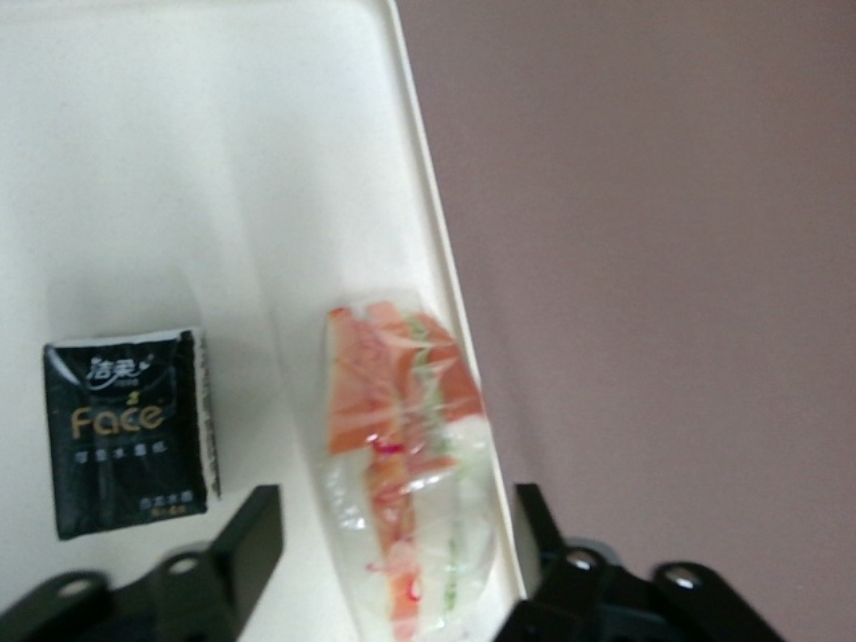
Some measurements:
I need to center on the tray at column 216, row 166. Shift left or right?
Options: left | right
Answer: left
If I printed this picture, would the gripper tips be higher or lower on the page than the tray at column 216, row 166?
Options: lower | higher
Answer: lower
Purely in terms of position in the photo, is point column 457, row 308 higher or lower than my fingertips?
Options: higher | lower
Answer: higher
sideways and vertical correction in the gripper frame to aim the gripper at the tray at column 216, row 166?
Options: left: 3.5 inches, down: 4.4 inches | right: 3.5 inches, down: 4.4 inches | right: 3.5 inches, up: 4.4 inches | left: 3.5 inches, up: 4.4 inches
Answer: left: 3.5 inches, up: 4.4 inches
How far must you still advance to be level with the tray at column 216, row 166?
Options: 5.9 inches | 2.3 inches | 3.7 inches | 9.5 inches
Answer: 3.7 inches
